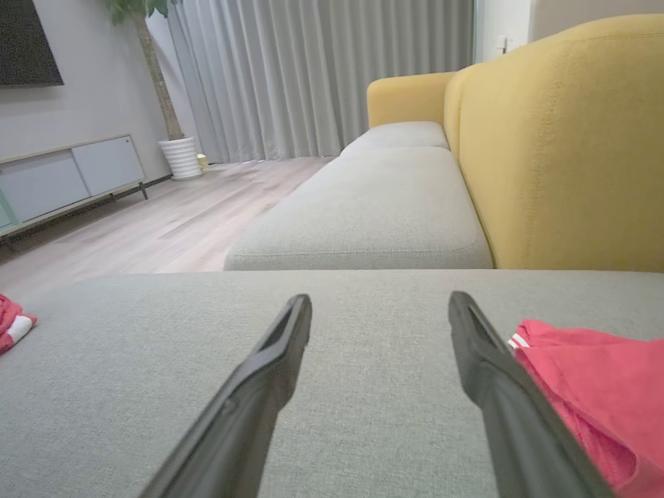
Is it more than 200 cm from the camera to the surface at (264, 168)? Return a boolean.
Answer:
True
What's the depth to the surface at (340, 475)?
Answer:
Approximately 21.9 cm.
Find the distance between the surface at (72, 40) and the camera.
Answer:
Approximately 282.6 cm.
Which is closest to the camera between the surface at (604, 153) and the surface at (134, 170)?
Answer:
The surface at (604, 153).
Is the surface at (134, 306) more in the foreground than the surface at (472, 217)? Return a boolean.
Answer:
True
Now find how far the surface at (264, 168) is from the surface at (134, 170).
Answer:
Approximately 119.4 cm.
